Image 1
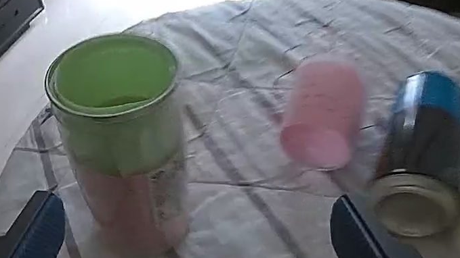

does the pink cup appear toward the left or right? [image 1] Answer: Right.
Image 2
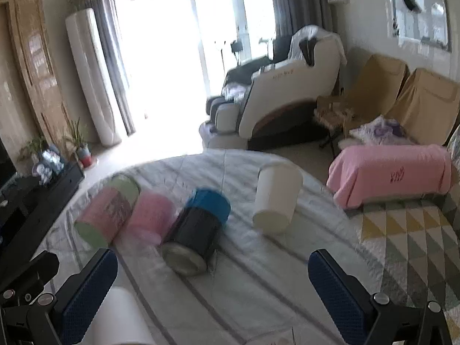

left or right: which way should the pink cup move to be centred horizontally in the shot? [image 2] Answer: Right.
